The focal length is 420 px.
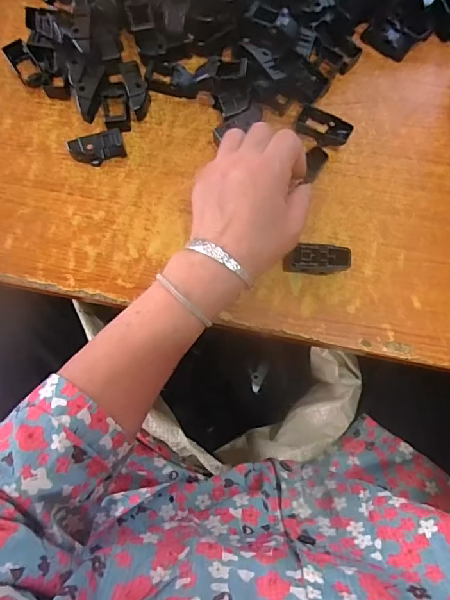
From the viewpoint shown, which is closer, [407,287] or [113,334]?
[113,334]

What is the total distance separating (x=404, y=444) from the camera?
1.347 ft

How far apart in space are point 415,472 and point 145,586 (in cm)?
28.4

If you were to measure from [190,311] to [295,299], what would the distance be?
0.359 feet

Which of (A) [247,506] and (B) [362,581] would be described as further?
(A) [247,506]

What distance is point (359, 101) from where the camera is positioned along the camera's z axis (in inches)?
15.97

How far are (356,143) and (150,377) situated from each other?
0.937 feet

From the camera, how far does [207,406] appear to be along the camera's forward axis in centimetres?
60.5

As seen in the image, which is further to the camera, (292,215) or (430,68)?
(430,68)

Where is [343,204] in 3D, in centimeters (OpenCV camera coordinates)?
(10.8, -8.6, 38.1)

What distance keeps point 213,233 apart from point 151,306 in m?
0.07

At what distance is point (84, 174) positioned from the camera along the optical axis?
0.39 meters

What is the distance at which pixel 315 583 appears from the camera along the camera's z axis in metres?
0.23

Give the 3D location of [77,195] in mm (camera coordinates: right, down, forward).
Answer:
(-135, -96, 386)

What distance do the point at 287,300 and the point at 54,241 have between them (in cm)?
21.4

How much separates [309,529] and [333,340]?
14.5 centimetres

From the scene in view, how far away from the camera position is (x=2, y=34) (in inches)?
16.79

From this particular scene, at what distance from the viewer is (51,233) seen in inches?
14.85

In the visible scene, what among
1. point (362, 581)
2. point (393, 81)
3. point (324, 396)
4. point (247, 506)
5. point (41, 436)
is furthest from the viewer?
point (324, 396)

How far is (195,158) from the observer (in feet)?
1.29

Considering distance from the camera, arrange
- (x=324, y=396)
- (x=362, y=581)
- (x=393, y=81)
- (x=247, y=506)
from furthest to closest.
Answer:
(x=324, y=396)
(x=393, y=81)
(x=247, y=506)
(x=362, y=581)

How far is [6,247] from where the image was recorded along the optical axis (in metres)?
0.38

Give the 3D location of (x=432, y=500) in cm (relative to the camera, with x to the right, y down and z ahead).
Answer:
(19.6, 18.9, 39.8)
